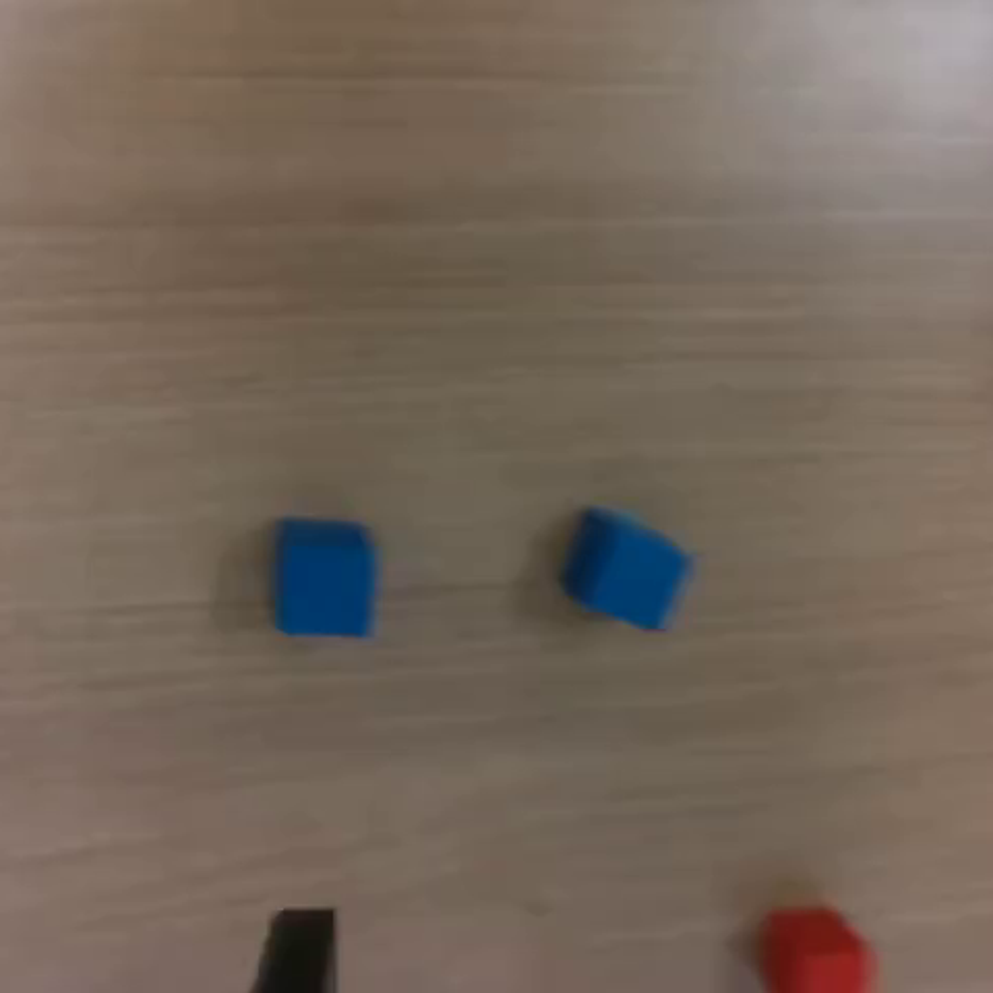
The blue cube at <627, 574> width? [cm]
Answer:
3.4 cm
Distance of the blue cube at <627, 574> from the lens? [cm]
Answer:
35.8 cm
